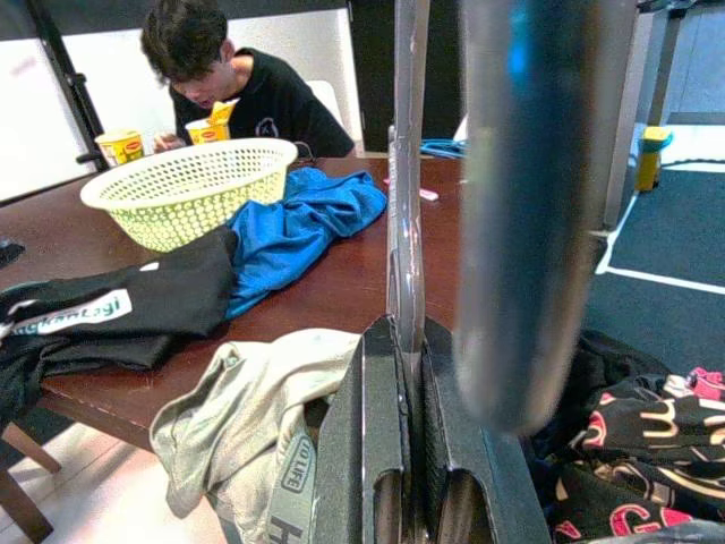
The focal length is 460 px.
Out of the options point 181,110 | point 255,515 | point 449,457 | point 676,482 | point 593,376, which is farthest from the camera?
point 181,110

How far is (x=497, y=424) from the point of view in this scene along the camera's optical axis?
0.237 feet

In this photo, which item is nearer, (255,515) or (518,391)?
(518,391)

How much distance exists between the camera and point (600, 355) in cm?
71.6

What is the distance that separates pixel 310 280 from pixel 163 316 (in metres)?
0.164

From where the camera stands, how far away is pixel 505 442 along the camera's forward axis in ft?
0.232

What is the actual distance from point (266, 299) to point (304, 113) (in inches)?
32.68

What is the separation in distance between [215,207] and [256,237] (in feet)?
0.295

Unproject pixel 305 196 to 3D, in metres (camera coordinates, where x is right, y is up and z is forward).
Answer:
(-0.081, 0.099, 0.650)

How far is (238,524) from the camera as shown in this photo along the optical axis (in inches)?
12.20

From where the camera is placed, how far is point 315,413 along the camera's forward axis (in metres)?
0.317

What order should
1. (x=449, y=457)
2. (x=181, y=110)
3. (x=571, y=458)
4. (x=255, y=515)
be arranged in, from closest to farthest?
1. (x=449, y=457)
2. (x=255, y=515)
3. (x=571, y=458)
4. (x=181, y=110)

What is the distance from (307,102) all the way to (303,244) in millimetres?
767

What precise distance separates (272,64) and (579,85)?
49.76 inches

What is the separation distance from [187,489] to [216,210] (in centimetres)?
36.3

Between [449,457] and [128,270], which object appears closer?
[449,457]

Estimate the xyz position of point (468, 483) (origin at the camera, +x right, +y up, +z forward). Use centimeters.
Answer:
(1.5, -3.0, 6.4)

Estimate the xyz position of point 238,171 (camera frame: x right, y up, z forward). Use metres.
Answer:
(-0.221, 0.169, 0.816)

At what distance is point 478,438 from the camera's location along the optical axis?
0.069 metres

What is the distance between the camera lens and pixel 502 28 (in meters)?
0.048

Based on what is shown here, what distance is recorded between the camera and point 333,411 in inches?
3.06

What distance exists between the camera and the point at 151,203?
0.561 meters

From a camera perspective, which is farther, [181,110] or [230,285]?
[181,110]
